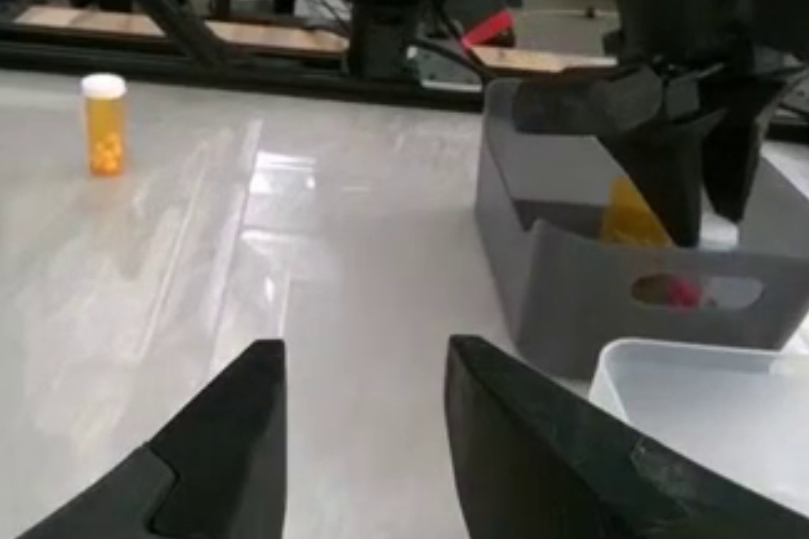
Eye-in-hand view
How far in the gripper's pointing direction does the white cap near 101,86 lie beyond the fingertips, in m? around 0.414 m
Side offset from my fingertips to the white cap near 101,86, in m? left by 0.139 m
